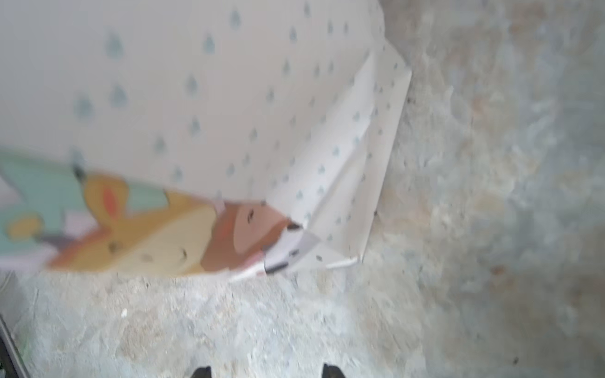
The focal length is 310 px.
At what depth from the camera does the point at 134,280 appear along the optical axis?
0.885 feet

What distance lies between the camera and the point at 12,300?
384 millimetres

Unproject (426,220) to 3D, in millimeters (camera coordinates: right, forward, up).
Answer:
(63, 171, -16)

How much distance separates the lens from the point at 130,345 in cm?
24.9

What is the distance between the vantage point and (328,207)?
153 mm

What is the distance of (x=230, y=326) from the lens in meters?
0.21

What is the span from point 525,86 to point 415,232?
0.08 meters

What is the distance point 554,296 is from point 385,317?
6.9 centimetres

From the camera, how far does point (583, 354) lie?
13.1cm

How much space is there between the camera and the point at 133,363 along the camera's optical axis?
241mm

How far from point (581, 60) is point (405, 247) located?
4.36 inches

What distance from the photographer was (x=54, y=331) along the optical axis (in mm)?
312

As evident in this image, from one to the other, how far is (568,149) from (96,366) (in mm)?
368

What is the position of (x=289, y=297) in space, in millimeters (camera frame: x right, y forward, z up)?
(-10, 194, -65)

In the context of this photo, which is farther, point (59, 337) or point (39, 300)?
point (39, 300)

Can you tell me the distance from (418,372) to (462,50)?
0.526ft

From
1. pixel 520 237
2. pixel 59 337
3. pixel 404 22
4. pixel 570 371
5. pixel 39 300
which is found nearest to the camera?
pixel 570 371

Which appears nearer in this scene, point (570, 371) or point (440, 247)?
point (570, 371)

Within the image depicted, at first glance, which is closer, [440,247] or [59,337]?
[440,247]

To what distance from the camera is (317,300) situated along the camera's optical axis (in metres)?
0.18

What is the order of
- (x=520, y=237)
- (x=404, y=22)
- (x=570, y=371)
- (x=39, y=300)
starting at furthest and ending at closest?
(x=39, y=300) → (x=404, y=22) → (x=520, y=237) → (x=570, y=371)

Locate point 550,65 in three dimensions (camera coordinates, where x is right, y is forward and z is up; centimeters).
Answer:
(11.5, 16.6, 5.4)

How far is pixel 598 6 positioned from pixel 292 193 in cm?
16.2
